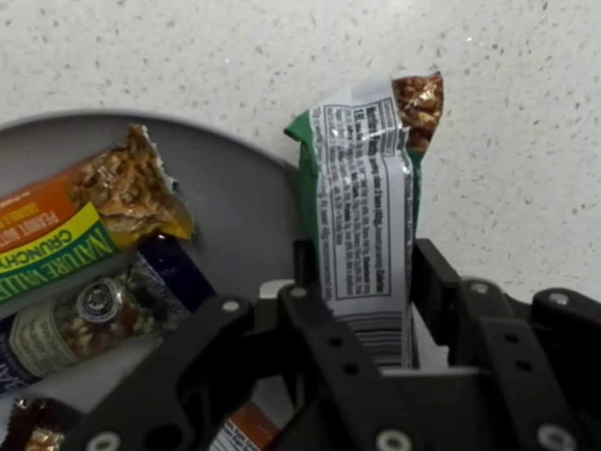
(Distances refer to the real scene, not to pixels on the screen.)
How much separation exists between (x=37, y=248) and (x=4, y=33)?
0.289ft

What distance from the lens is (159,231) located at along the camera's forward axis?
0.636 feet

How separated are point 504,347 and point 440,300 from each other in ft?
0.14

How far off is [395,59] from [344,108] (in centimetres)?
5.7

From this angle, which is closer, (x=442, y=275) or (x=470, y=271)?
(x=442, y=275)

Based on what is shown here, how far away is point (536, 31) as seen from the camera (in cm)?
19.2

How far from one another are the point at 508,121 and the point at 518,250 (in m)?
0.06

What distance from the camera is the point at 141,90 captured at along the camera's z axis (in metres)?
0.19

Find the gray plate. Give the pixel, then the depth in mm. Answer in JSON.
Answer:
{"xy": [245, 206], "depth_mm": 206}

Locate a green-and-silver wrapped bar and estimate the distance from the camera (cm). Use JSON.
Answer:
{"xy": [359, 193], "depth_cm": 14.6}

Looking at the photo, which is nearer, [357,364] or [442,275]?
[357,364]

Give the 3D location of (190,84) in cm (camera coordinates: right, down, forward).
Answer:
(-4.6, -5.9, 19.0)

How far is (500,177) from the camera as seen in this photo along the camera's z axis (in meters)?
0.21

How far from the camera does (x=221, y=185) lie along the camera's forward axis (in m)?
0.20

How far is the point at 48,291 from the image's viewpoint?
8.38 inches

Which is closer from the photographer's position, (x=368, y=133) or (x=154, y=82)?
(x=368, y=133)

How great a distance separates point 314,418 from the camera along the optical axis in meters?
0.08

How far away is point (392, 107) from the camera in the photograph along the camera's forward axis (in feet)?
0.48

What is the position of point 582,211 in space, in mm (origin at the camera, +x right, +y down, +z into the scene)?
(132, -7, 221)
